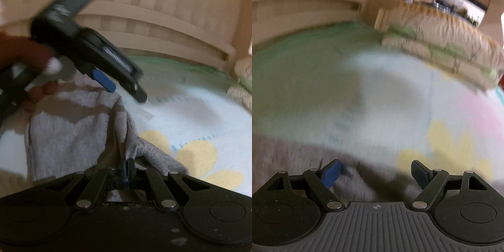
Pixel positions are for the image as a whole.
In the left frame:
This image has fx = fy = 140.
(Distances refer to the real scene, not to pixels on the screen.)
distance from the point at <179, 46> to the point at <145, 116> is roughly 622 mm
distance from the pastel flowered bed sheet at <210, 124> to the point at <83, 19> is roughly 679 mm
distance from the point at <222, 120> to the point at <38, 158> is roughly 464 mm
distance from the point at <8, 150> to the point at <217, 71> is roughly 1139 mm
Behind the point at <8, 150>, at a greater camera distance, sits the pastel flowered bed sheet at <210, 124>, by 145 mm.
The point at <38, 158> appears at a camera distance of 169 mm.
The distance between the camera and the point at <145, 116> comes out to 322 mm.
